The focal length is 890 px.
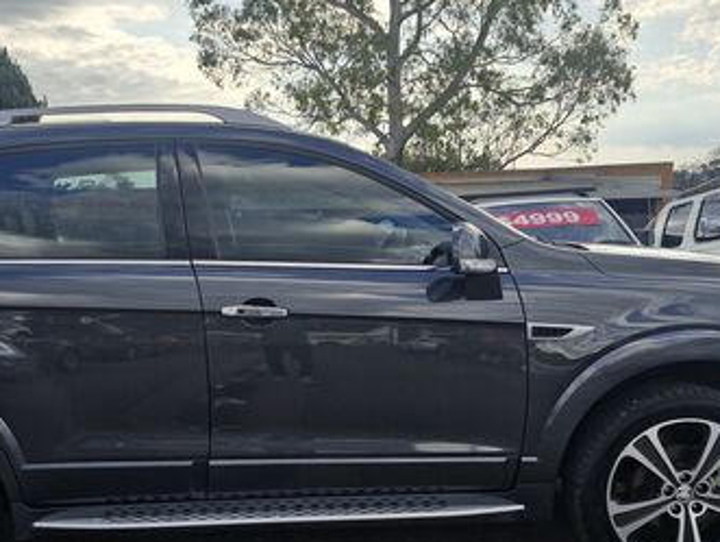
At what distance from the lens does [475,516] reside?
3345mm

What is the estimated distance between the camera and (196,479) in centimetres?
328

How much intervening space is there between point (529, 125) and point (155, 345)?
23.3 metres

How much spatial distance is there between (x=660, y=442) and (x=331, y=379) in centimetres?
126

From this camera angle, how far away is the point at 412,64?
24091 millimetres

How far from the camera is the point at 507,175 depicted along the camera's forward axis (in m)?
23.0

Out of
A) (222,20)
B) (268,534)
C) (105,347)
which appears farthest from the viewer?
(222,20)

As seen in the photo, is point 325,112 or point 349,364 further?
point 325,112

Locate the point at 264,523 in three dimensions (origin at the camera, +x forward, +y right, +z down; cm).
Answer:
(319, -35, 93)

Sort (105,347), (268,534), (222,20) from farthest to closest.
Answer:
(222,20) > (268,534) > (105,347)

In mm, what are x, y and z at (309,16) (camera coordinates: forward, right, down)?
(24053, -1369, -6651)

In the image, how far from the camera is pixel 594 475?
3.42m

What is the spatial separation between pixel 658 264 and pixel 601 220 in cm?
472

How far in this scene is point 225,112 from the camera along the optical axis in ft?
12.2

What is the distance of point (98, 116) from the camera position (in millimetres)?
3570

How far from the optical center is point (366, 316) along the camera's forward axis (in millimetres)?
3306

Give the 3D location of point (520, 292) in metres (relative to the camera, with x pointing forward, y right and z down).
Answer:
(3.44, 0.60, 0.09)

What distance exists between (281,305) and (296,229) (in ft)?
1.09

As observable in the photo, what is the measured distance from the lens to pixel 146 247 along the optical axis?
3.31m

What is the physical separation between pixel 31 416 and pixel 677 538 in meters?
2.48

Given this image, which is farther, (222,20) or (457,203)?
(222,20)

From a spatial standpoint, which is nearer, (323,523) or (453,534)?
(323,523)

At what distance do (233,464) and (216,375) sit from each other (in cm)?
35
